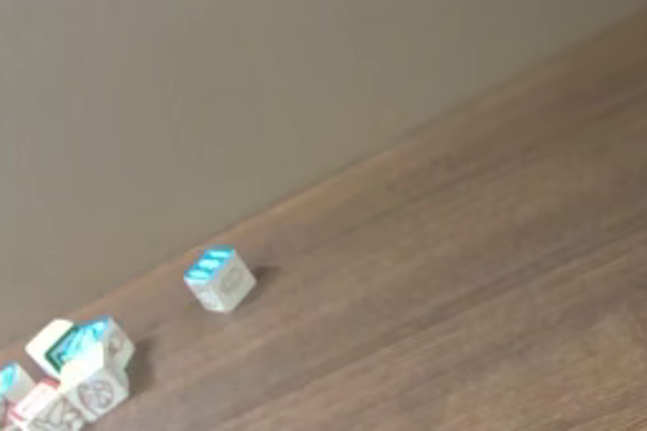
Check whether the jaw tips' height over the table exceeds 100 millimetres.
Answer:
yep
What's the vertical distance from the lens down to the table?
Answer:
about 254 millimetres
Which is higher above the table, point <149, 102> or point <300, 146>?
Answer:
point <149, 102>
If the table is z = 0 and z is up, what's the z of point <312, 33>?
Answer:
about 106 millimetres
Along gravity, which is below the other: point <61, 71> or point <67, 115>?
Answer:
point <67, 115>
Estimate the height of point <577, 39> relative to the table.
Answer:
about 0 millimetres
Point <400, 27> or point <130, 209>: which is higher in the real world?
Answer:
point <400, 27>
